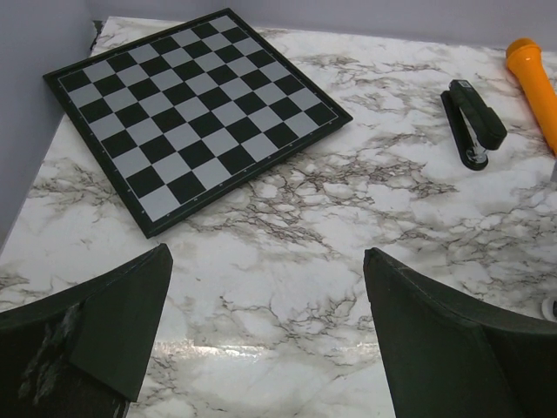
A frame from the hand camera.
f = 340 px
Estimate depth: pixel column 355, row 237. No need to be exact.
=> 41 cm
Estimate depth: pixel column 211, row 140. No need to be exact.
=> 44 cm
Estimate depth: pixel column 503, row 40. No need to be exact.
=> 62 cm
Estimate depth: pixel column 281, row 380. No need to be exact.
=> 33 cm
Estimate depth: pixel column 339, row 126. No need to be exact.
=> 48 cm
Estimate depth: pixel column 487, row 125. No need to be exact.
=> 44 cm
